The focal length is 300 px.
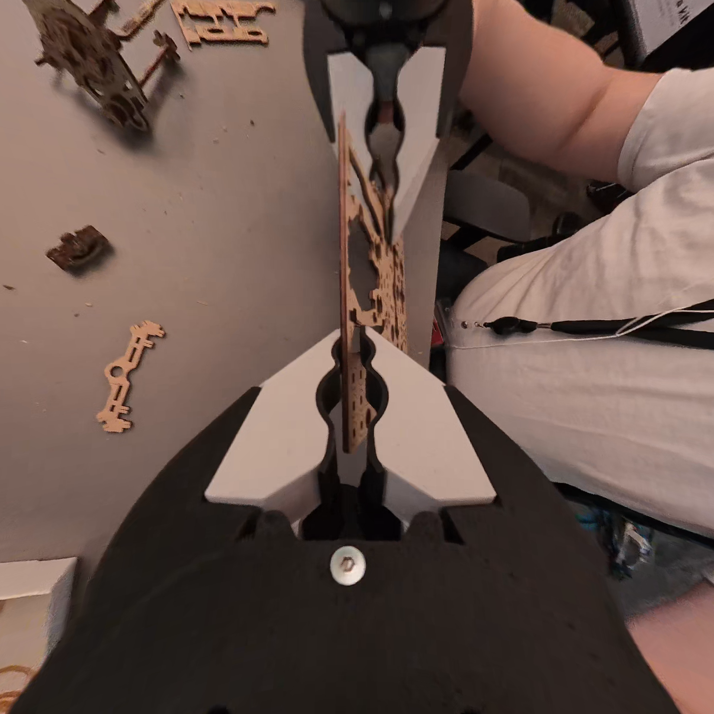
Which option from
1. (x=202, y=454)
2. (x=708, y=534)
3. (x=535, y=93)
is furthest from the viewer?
(x=535, y=93)

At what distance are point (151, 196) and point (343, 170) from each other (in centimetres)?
16.8

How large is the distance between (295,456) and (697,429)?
0.340 meters

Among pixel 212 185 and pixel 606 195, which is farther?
pixel 606 195

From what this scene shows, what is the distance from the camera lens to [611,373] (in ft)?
0.957

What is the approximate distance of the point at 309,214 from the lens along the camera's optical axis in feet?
0.860

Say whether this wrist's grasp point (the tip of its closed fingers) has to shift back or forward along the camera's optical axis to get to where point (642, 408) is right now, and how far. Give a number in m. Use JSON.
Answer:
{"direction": "forward", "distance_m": 0.118}

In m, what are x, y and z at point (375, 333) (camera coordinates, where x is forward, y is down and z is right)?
(0.125, -0.010, 0.008)

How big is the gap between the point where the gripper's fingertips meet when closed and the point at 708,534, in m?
0.369

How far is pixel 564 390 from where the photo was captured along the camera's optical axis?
1.048 feet

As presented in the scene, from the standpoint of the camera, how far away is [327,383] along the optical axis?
0.100 metres

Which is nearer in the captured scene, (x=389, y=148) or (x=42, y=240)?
(x=42, y=240)

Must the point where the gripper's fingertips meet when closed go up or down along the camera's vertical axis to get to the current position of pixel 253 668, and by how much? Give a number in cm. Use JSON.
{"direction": "down", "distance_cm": 5.6}

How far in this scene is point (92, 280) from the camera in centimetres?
19.8

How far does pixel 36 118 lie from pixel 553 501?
32.9cm

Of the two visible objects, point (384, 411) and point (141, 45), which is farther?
point (141, 45)

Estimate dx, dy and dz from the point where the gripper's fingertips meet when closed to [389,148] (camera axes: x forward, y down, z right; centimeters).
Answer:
(14.6, -19.4, 3.3)

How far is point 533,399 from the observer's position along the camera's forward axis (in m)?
0.343

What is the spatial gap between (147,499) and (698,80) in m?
0.521

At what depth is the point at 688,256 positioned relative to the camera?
0.268 m

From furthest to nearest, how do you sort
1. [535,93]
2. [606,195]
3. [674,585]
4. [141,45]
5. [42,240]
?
[674,585]
[606,195]
[535,93]
[141,45]
[42,240]

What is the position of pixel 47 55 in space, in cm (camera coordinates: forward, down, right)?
(17.6, -17.7, -18.2)

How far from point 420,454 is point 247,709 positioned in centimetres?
5.1

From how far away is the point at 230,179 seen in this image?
0.236 m

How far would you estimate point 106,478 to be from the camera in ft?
0.647

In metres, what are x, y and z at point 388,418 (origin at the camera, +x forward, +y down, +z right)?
(0.084, 0.017, 0.009)

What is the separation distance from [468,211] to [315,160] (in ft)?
1.037
